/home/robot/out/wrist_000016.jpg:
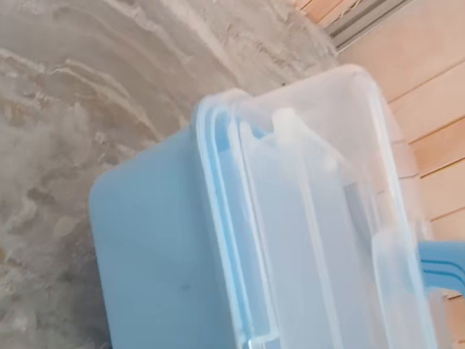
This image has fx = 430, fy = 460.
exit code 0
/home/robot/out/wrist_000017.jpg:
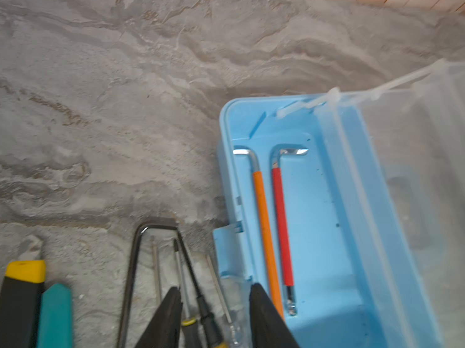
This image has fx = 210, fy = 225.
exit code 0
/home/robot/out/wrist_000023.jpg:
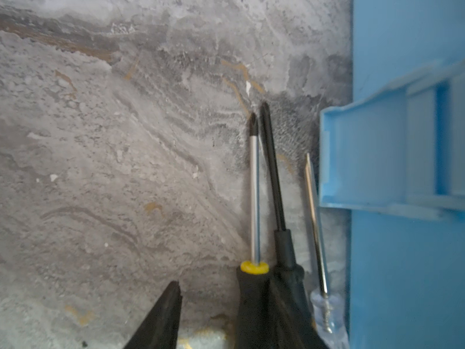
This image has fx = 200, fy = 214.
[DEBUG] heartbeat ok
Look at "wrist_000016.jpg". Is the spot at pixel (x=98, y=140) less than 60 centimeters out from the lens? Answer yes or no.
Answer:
yes
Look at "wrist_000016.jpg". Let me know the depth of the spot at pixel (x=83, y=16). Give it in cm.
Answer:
Maybe 30.9 centimeters.
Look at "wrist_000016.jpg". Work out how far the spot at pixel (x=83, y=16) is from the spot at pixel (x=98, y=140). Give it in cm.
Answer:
Estimated: 8.5 centimeters.
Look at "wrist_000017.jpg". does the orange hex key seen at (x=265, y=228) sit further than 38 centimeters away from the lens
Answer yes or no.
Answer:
no
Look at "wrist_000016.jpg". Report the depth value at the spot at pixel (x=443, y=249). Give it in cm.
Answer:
15.3 centimeters from the camera.
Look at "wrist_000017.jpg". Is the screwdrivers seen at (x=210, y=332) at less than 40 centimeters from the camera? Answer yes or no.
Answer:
yes
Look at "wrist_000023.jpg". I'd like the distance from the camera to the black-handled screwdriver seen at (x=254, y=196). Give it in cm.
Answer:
Approximately 10.7 centimeters.
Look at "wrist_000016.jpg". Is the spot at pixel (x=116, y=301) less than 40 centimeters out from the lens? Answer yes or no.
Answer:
yes
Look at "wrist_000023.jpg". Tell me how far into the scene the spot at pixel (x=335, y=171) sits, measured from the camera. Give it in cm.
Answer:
Roughly 10.4 centimeters from the viewpoint.
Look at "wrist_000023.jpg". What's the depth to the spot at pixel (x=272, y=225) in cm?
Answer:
Roughly 11.0 centimeters from the viewpoint.
